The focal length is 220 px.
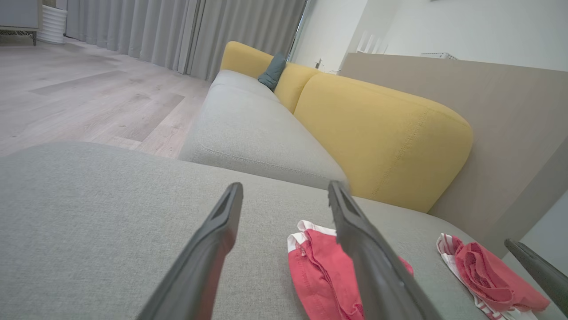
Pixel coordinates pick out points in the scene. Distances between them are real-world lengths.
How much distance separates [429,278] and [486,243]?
21.67 inches

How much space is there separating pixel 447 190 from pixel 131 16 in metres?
4.02

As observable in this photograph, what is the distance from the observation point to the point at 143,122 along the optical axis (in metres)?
1.34

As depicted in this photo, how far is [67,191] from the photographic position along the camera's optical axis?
25.9 cm

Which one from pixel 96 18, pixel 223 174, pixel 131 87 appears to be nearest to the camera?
pixel 223 174

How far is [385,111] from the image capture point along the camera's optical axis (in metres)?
0.76

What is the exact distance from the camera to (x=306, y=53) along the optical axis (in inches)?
107.93

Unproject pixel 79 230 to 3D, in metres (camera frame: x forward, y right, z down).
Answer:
(0.220, -0.215, 0.064)

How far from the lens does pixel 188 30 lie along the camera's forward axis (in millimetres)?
3028

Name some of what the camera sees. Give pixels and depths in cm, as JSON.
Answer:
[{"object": "folded red knit-fabric garment", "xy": [310, 270], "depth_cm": 22.8}, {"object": "crumpled red garment", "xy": [484, 270], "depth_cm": 35.0}]

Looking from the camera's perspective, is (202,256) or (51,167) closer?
(202,256)

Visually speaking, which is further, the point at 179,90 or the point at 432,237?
the point at 179,90

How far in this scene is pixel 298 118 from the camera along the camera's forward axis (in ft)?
5.10

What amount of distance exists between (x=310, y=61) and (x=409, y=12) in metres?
1.15

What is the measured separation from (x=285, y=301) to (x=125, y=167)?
31.6 centimetres

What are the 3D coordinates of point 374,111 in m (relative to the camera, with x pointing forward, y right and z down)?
(0.815, 0.343, -0.220)

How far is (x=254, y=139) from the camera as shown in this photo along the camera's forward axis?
700 mm

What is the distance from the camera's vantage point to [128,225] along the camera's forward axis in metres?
0.25
